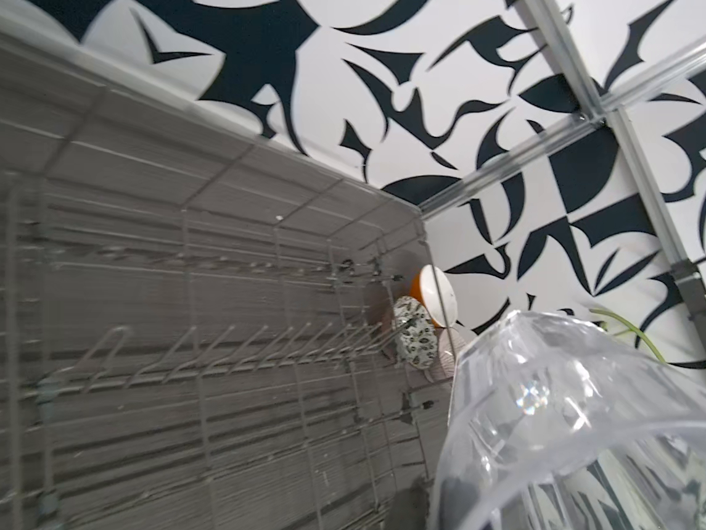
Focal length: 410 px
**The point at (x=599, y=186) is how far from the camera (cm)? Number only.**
72.7

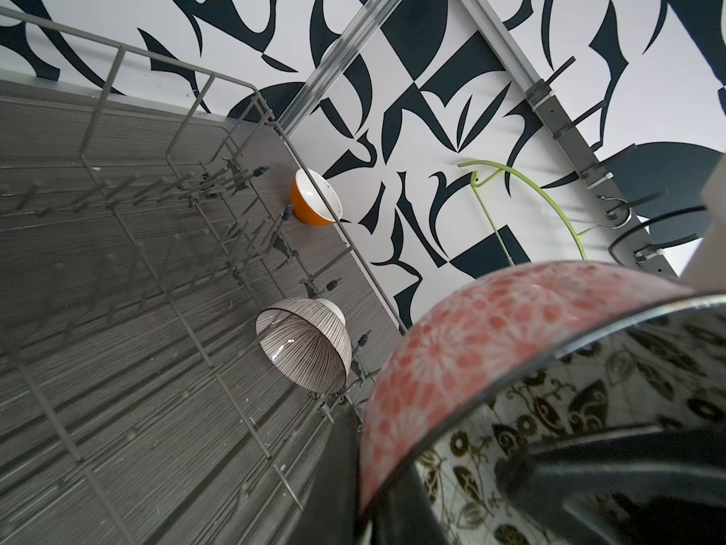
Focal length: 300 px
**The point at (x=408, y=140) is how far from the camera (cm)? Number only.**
63.6

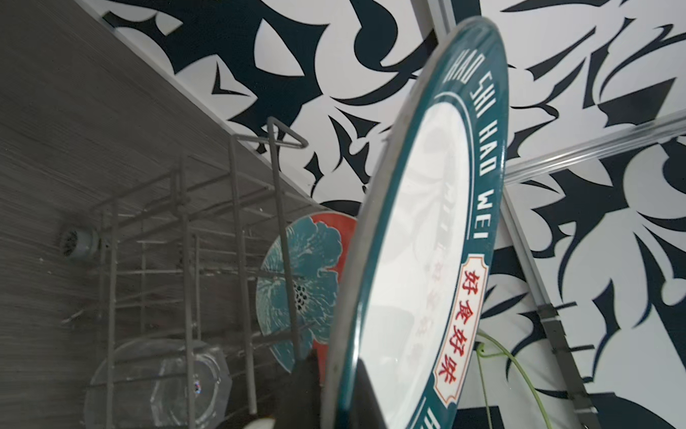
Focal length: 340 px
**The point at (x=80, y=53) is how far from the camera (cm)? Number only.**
37.1

